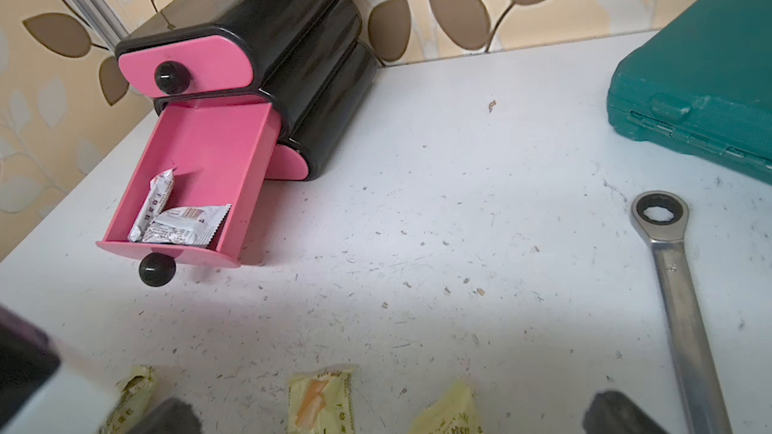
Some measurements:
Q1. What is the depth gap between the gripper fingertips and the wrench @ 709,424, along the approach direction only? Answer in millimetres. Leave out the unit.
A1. 81

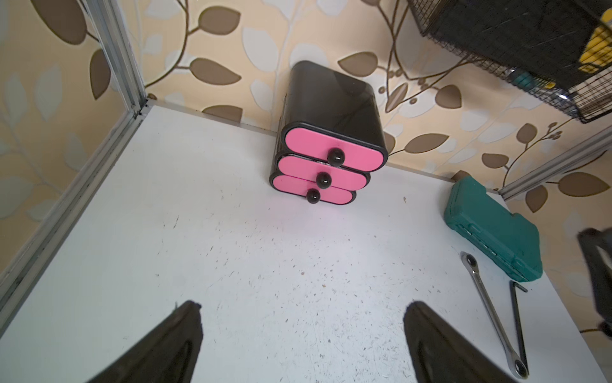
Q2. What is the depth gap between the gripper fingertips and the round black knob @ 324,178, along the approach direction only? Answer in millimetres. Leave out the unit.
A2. 301

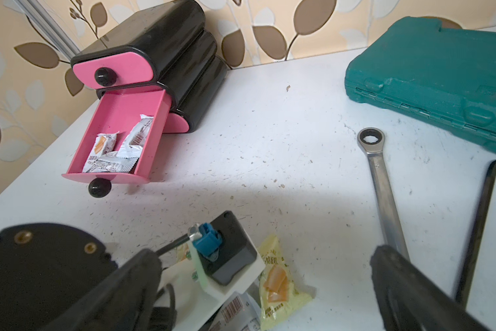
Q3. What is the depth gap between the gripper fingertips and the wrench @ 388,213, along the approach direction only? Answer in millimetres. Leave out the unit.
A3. 129

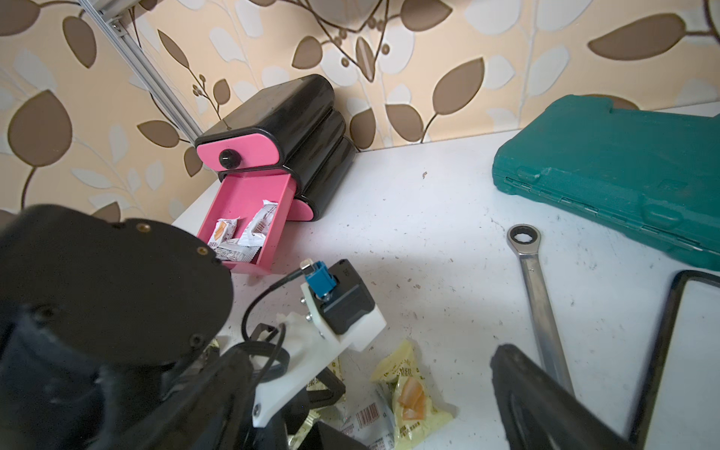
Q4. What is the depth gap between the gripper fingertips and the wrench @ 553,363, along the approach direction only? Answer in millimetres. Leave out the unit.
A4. 87

